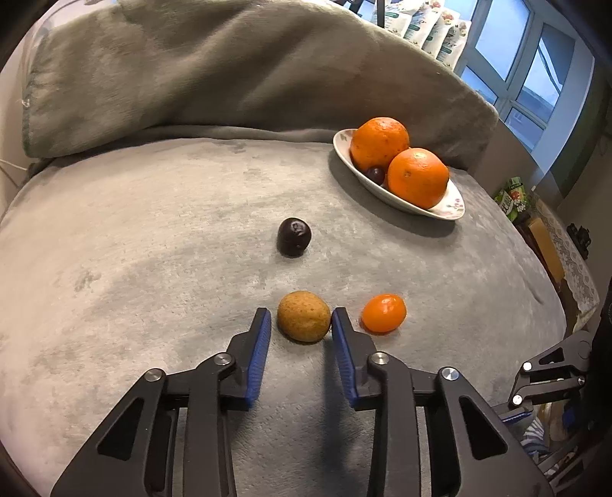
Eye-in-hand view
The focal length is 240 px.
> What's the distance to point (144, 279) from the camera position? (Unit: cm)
12.0
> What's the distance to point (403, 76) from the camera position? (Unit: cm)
24.3
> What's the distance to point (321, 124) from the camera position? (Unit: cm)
29.3
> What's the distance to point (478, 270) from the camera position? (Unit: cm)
20.6
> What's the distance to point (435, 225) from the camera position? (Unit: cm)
23.6
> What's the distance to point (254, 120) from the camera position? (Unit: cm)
25.7
